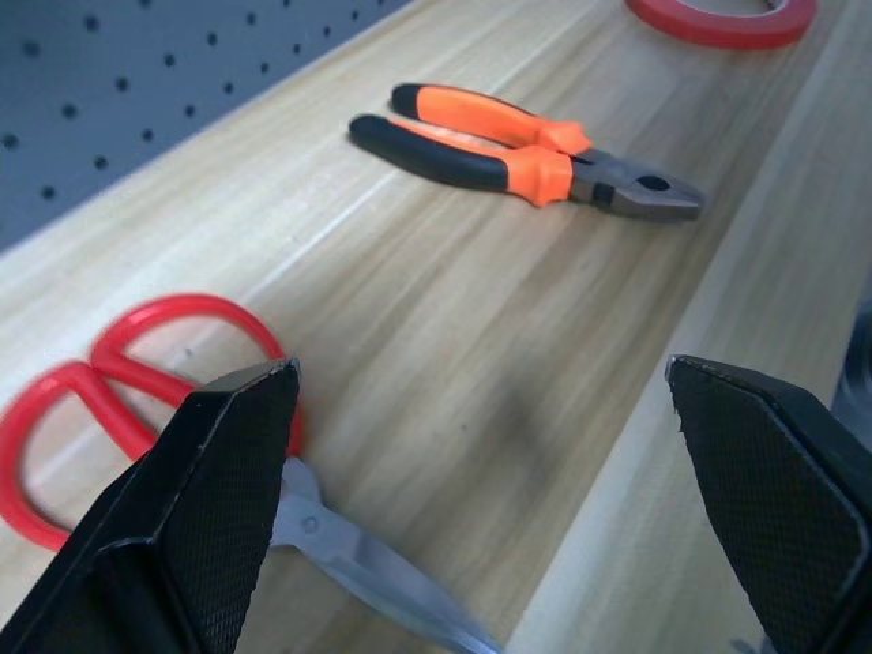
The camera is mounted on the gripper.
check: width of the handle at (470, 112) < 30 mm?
Yes.

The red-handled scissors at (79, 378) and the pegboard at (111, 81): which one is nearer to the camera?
Should be the red-handled scissors.

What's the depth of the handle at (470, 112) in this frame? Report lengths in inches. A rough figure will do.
Maybe 10 in.

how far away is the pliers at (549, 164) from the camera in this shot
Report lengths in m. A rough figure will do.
I'd estimate 0.22 m.

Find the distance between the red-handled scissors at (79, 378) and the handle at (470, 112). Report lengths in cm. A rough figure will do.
20 cm

